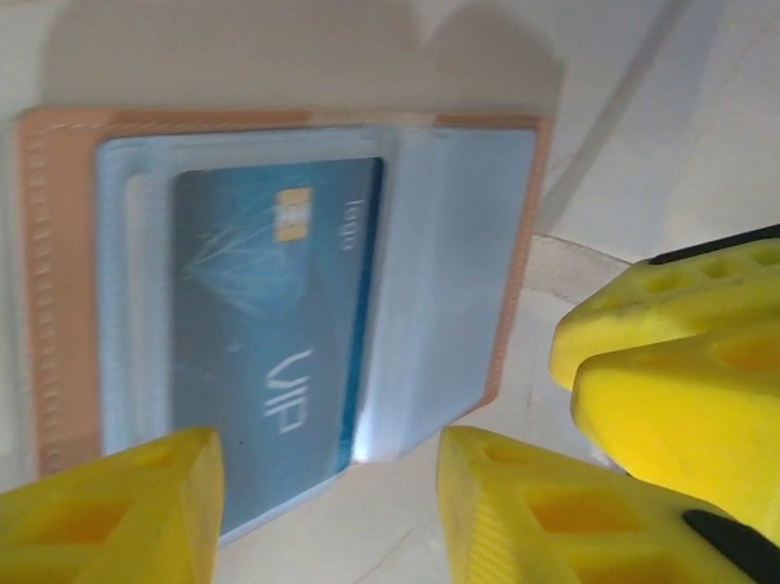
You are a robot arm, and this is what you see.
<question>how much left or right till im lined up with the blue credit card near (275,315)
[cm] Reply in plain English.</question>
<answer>The TCP must translate sideways to align with the blue credit card near (275,315), by 1.1 centimeters to the left.</answer>
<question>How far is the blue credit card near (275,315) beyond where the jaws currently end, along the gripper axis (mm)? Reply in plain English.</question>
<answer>The remaining forward travel before the fingers are even with the blue credit card near (275,315) is 37 millimeters.</answer>
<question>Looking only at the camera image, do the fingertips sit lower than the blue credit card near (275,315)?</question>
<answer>Yes.</answer>
